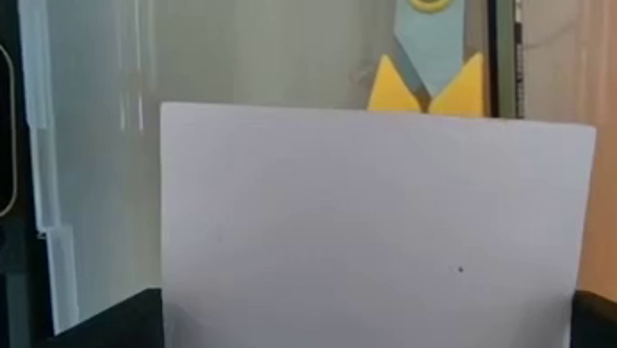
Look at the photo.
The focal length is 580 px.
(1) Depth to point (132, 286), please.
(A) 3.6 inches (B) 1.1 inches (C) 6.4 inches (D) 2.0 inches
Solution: (C) 6.4 inches
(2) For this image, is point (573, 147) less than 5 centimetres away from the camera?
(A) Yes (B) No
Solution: (B) No
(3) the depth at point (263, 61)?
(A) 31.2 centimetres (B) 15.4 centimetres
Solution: (B) 15.4 centimetres
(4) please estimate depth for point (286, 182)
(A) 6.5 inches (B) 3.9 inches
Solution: (B) 3.9 inches
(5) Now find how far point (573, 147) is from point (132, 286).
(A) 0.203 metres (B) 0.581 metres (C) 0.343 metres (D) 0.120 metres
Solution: (D) 0.120 metres
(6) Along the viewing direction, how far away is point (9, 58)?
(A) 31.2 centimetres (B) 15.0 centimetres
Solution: (B) 15.0 centimetres
